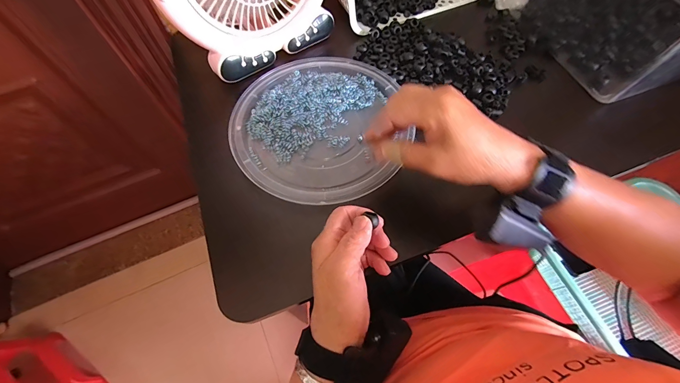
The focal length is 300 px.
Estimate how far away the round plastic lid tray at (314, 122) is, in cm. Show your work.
Opposite edges: (236, 163), (396, 164)
True span ≈ 21.4 cm
Span in pixels = √((396 − 236)² + (164 − 163)²) = 160 px
Distance from the camera = focal length × true span / span in pixels = 300 × 21.4 / 160 = 40.1 cm
